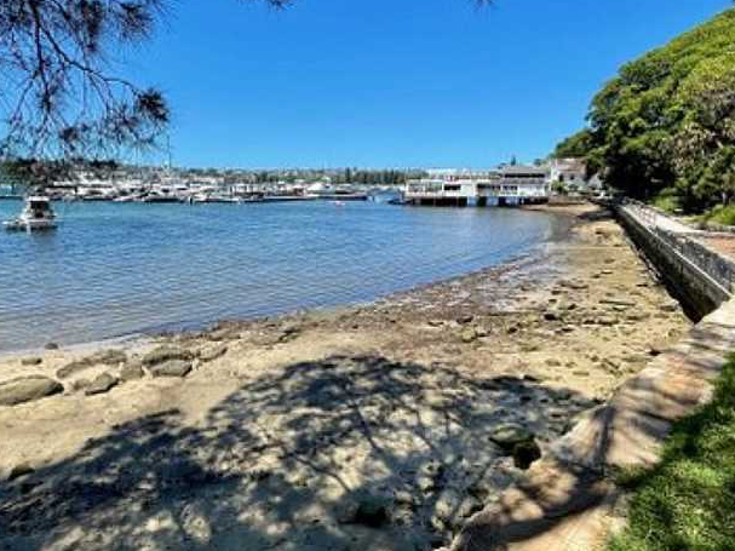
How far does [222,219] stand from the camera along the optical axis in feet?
172

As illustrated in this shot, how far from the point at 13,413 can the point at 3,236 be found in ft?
95.6

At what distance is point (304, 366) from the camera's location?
8781 millimetres

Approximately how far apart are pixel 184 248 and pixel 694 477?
2669 cm

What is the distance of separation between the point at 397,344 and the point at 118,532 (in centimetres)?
662

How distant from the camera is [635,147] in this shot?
32.8 meters

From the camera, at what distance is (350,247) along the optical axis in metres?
29.4

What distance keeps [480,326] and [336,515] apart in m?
7.74

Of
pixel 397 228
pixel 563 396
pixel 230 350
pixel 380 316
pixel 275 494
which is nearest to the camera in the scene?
pixel 275 494

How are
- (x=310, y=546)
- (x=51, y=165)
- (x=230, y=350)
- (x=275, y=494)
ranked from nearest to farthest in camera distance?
(x=51, y=165), (x=310, y=546), (x=275, y=494), (x=230, y=350)

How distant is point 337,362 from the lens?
29.4 ft

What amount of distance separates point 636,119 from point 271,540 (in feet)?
122

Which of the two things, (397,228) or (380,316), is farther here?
(397,228)

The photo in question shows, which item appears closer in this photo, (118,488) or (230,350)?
(118,488)

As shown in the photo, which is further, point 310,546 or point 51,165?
point 310,546

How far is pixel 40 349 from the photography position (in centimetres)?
1005

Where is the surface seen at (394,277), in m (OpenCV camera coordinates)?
(0.94, 0.09, 19.78)

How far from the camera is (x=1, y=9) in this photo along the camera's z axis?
2651 mm

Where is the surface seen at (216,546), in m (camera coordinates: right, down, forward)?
(-1.21, 2.15, 3.99)

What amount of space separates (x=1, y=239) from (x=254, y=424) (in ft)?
98.6

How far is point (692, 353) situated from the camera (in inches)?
209

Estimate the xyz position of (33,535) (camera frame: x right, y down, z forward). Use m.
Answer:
(-2.85, 2.22, 4.14)

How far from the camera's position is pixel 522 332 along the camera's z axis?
11.0 meters
